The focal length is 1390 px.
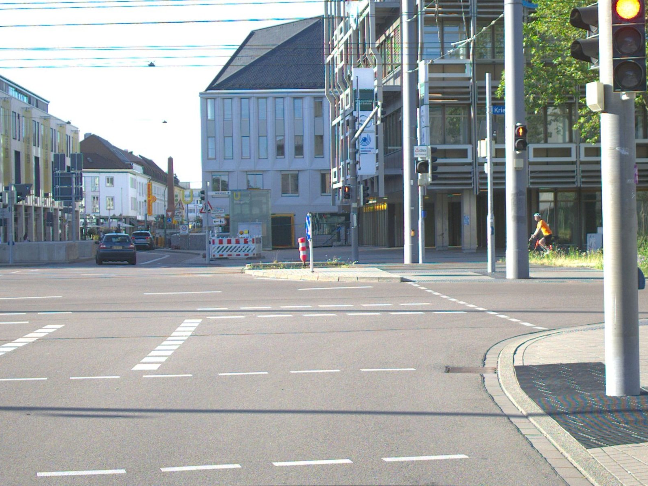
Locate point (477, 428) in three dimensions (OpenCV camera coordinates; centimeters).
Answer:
(110, 133, 996)

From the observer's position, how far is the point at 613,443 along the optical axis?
9260 millimetres

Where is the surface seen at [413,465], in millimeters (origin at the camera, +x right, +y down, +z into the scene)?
(552, 1359, 8511)

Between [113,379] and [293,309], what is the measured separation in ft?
30.7

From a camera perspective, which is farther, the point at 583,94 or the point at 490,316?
the point at 583,94

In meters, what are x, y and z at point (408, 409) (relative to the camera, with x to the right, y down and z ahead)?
(0.66, 1.29, 10.86)

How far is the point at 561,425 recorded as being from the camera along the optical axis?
1014cm

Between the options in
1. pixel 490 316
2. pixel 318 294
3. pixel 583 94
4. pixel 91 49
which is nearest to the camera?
pixel 490 316

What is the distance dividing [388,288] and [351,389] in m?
14.8

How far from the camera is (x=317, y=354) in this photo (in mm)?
15151

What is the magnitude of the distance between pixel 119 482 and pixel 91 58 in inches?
1160

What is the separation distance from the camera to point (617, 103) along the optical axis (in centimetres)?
6179

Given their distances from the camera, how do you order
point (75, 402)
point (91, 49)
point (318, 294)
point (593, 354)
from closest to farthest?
1. point (75, 402)
2. point (593, 354)
3. point (318, 294)
4. point (91, 49)

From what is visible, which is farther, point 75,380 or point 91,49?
point 91,49

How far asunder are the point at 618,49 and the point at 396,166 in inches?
526

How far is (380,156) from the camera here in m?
66.9

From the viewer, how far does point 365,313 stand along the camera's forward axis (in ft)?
69.4

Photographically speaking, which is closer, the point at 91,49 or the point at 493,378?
the point at 493,378

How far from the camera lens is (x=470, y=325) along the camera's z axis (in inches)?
748

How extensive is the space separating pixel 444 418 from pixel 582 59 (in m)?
52.0

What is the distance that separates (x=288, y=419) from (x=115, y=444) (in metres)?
1.52

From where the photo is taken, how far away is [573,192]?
7042 centimetres

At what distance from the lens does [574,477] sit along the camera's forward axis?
817 cm
